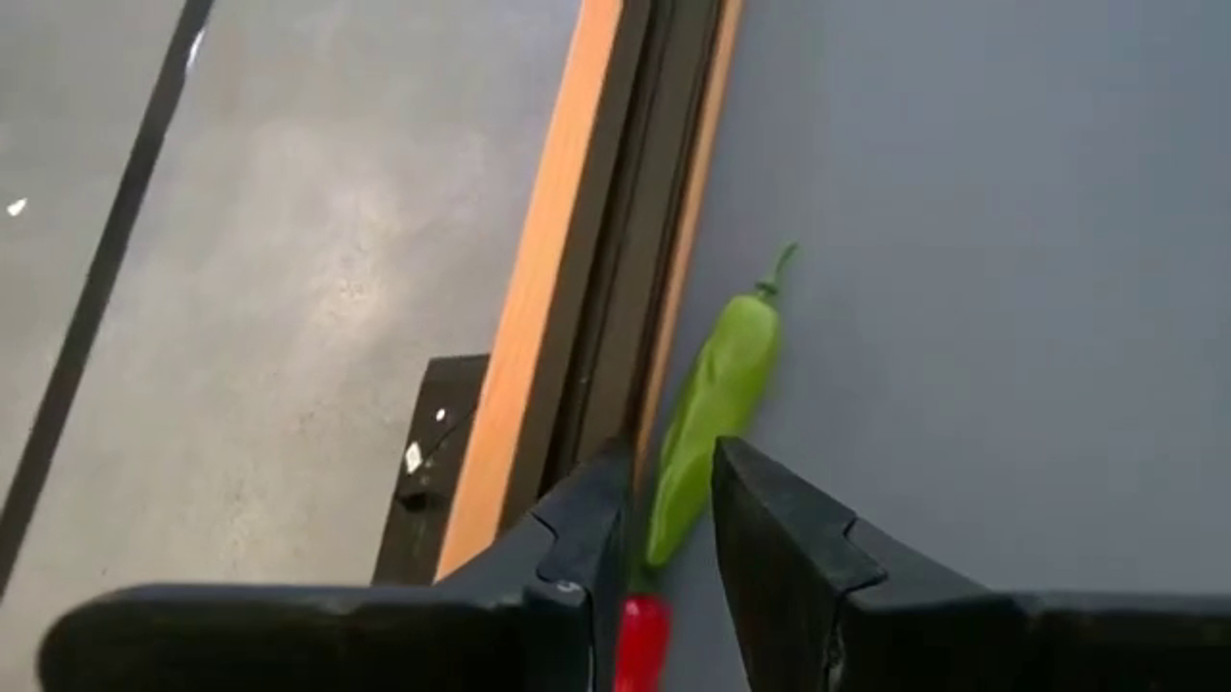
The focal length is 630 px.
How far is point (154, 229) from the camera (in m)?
1.025
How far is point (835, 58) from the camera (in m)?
0.144
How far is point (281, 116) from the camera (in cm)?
101.7
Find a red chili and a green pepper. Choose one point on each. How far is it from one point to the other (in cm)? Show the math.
Red chili: pixel (647, 614), depth ≈ 11.7 cm
Green pepper: pixel (733, 366), depth ≈ 12.1 cm
Offset in the image plane ≈ 4.9 cm
Depth offset = 12.1 - 11.7 = 0.4 cm
Total distance = √(offset in the image plane² + depth offset²) = √(4.9² + 0.4²) = 4.9 cm
